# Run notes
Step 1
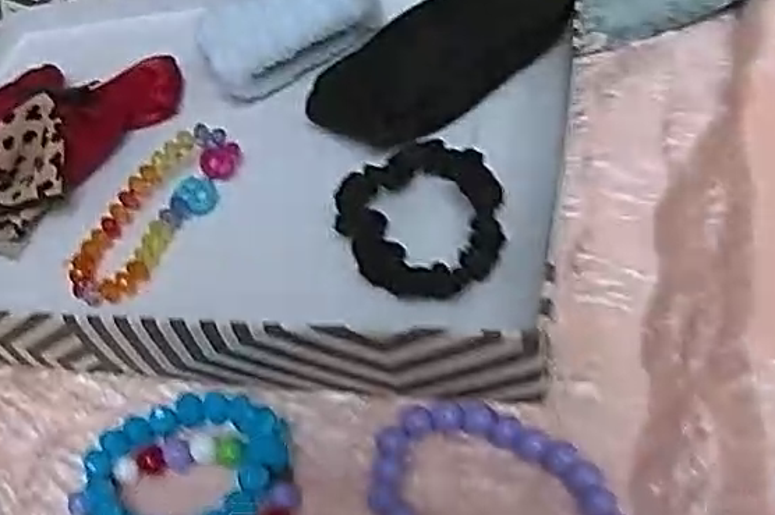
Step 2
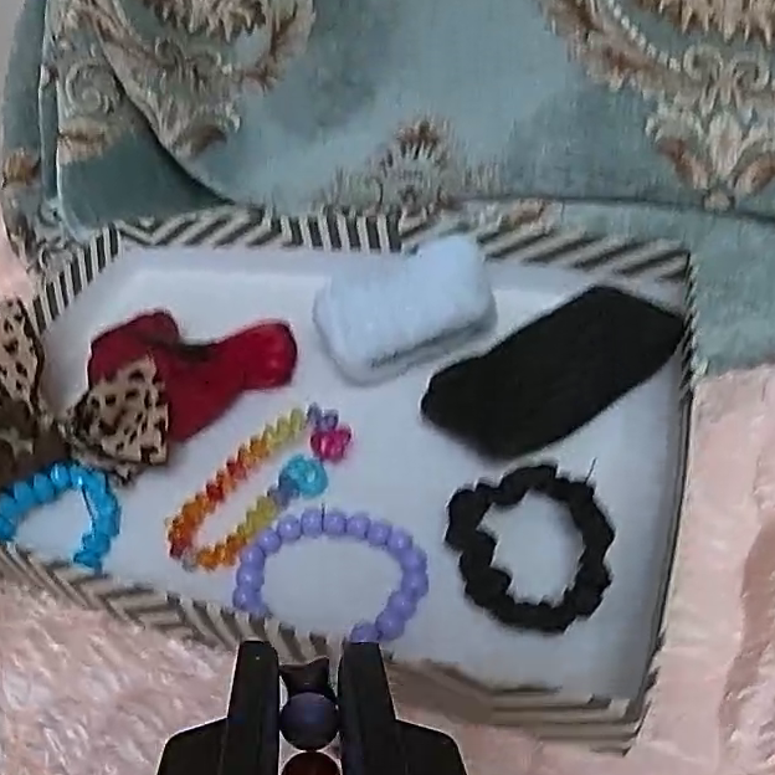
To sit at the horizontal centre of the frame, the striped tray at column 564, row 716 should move left.
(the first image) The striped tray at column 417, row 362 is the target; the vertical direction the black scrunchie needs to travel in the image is down.
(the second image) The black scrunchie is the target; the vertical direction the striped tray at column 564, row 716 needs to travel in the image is up.
